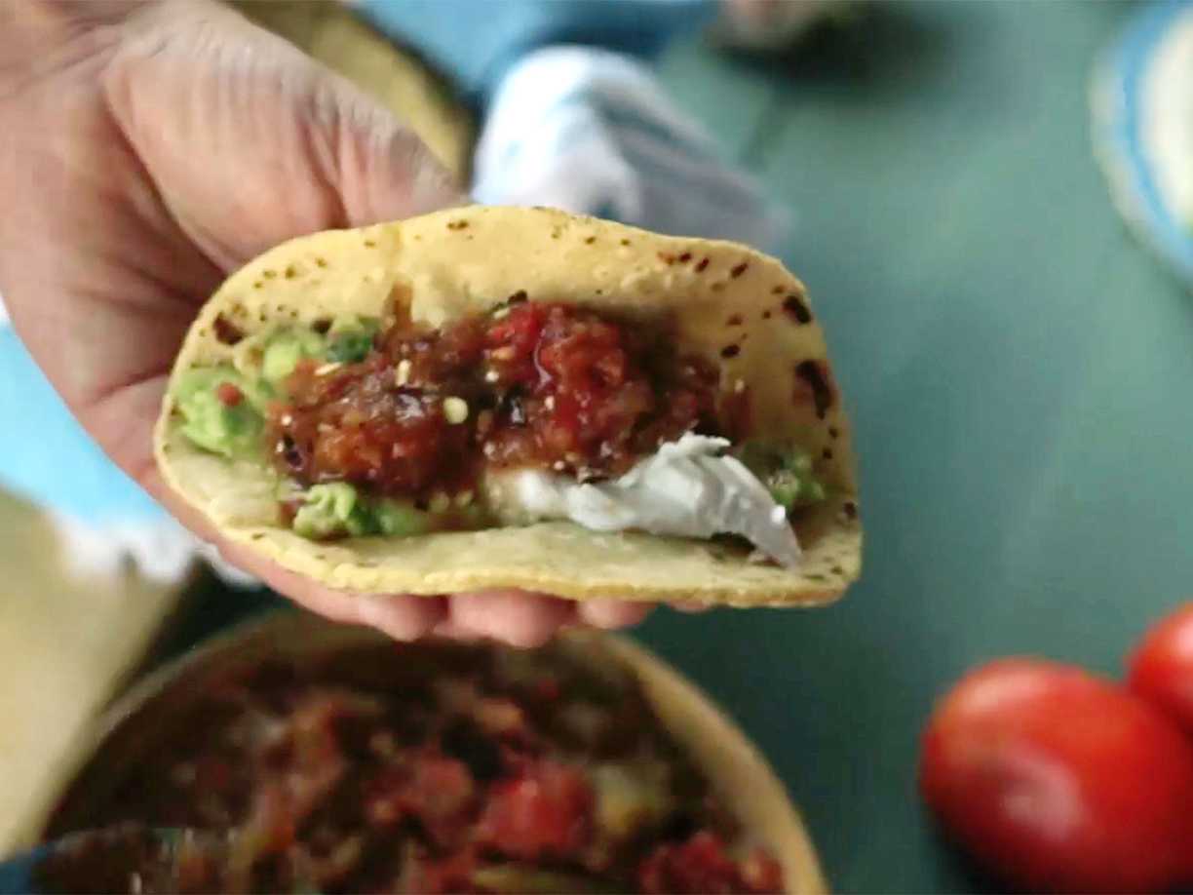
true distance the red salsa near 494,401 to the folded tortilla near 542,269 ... 0.029 m
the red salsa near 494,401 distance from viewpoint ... 0.394 m
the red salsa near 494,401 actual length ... 0.091 m
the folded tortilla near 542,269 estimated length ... 0.134 m
